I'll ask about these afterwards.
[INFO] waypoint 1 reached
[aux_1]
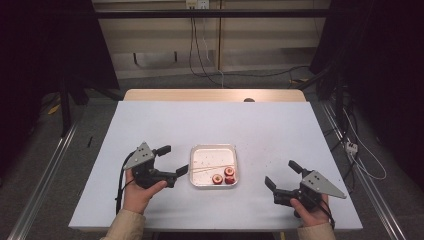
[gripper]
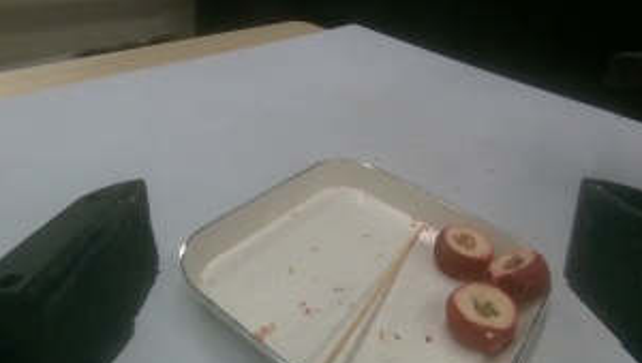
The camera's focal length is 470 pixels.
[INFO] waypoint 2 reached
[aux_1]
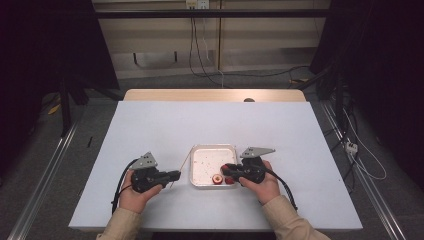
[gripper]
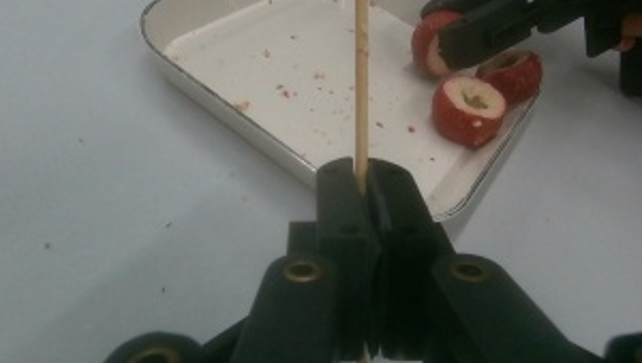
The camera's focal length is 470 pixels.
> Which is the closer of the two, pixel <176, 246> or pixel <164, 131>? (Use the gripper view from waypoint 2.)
Pixel <176, 246>
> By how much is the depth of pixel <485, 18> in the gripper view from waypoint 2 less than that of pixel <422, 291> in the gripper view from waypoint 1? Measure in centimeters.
4.1 cm
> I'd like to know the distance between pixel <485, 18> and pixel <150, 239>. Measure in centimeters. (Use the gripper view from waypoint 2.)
16.2 cm
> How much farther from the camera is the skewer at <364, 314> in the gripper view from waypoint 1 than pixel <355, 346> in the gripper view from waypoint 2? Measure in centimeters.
13.4 cm
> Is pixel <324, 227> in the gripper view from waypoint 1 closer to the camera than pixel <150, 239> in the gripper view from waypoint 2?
No
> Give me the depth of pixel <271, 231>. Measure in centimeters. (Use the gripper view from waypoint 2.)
15.7 cm
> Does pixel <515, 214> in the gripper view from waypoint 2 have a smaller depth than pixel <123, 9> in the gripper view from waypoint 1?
Yes
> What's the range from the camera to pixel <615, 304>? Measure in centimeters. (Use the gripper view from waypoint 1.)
8.1 cm
